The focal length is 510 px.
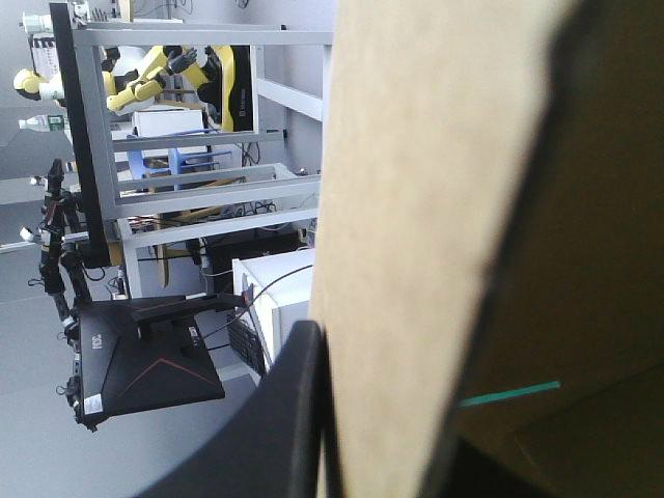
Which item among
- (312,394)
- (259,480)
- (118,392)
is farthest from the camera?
(118,392)

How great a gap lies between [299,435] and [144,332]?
1.67 m

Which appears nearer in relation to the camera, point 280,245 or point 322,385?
point 322,385

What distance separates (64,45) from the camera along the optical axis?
143.6 cm

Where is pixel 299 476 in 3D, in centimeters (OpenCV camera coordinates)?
(-0.3, 3.1, 6.3)

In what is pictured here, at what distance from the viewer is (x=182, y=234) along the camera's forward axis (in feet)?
6.21

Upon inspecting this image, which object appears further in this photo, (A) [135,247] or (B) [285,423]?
(A) [135,247]

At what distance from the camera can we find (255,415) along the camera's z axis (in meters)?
0.08

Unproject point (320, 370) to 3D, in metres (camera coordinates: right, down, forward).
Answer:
(-0.001, 0.028, 0.098)

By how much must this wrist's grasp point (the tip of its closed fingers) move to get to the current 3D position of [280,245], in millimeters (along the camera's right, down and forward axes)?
(-199, 64, 2050)

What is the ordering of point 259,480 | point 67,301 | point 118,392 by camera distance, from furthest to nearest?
point 67,301 > point 118,392 > point 259,480

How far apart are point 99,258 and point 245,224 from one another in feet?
1.72

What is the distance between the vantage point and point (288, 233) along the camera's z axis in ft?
7.11

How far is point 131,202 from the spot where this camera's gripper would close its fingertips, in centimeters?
179.9

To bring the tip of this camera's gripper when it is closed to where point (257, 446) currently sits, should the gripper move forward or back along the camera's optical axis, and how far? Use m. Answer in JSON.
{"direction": "back", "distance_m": 0.050}

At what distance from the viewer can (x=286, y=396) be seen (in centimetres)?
8.3

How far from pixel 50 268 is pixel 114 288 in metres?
0.27

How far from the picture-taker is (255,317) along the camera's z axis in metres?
1.63

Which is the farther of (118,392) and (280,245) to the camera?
(280,245)

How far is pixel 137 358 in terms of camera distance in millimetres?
1512

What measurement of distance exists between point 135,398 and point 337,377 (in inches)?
56.61

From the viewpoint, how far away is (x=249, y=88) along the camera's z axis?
2.78m

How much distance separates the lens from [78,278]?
1810 mm

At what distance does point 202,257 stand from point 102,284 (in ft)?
1.28

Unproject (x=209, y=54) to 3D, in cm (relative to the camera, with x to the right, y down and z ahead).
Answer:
(-64.6, -92.3, 282.1)

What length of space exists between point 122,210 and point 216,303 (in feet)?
1.55
